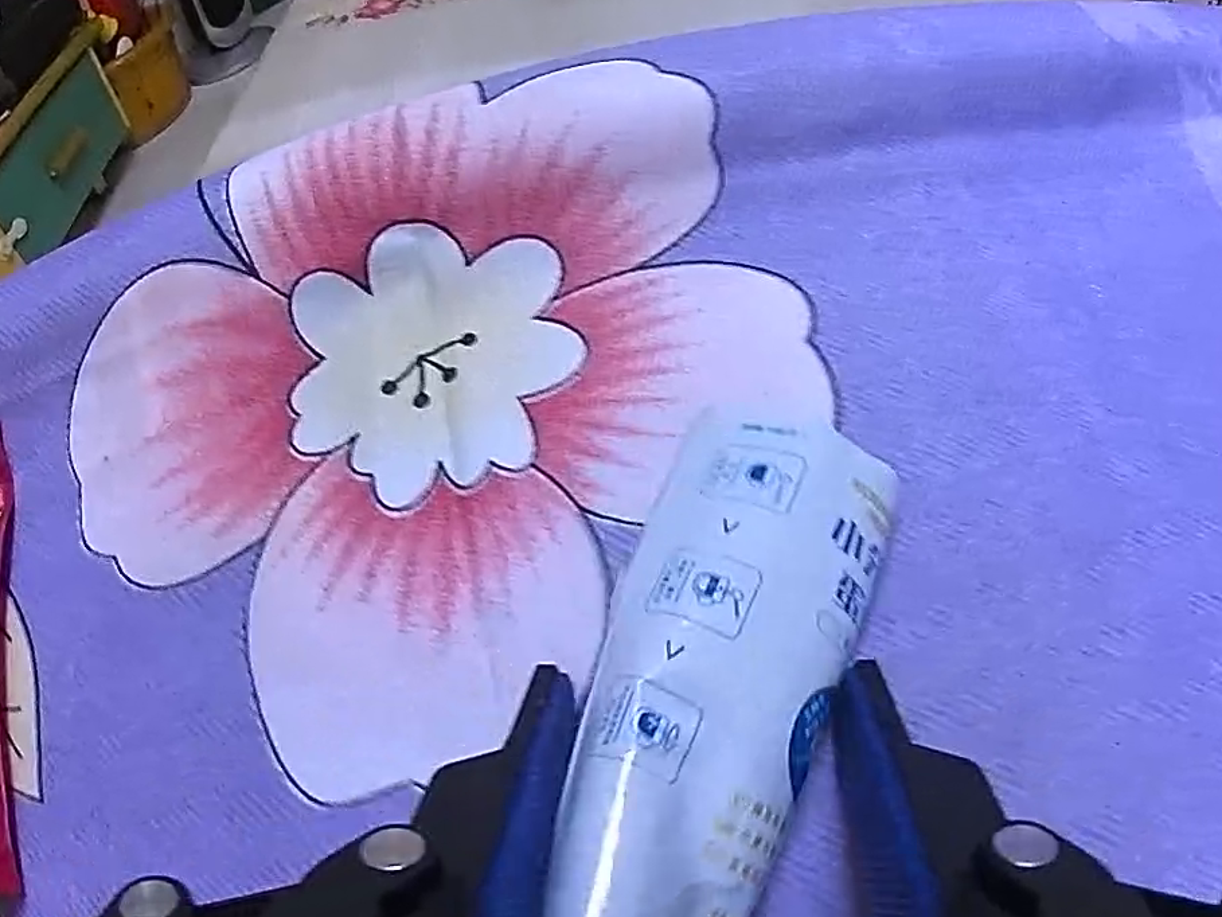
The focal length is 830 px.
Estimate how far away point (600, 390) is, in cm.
14.6
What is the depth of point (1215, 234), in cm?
16.5
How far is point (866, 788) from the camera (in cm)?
9.7
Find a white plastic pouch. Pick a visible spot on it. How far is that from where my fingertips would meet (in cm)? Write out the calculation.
Where the fingertips would meet: pixel (693, 708), depth ≈ 13.1 cm
White plastic pouch: pixel (715, 763), depth ≈ 10.0 cm
Forward = object depth - fingertip depth = 10.0 - 13.1 = -3.1 cm
Right of the fingertips ≈ 0.3 cm
Down from the fingertips ≈ -0.1 cm
Total distance = √(forward² + right² + down²) = √((-3.1)² + 0.3² + (-0.1)²) = 3.1 cm
